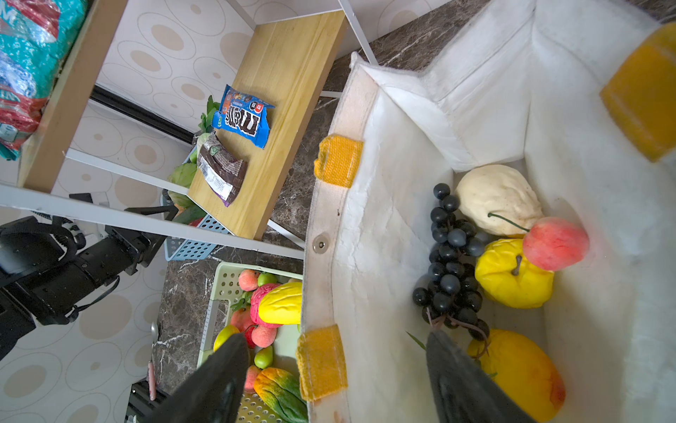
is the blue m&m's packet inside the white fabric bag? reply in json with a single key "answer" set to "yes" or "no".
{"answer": "no"}
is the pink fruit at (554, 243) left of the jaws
No.
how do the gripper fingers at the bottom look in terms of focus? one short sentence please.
the dark gripper fingers look blurry and out of focus.
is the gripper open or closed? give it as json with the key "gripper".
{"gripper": "open"}
